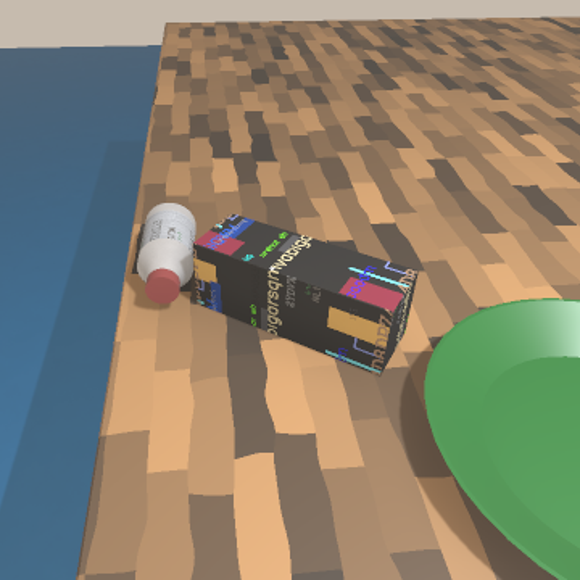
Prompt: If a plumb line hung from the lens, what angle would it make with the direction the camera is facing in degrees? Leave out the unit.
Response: 52

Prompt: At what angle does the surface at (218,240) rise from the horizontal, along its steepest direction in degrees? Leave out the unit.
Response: 1

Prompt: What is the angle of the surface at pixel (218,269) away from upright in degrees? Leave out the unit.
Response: 0

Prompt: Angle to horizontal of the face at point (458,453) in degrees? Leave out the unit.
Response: 32

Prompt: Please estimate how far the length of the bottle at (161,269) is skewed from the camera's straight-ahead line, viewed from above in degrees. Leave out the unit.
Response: 7

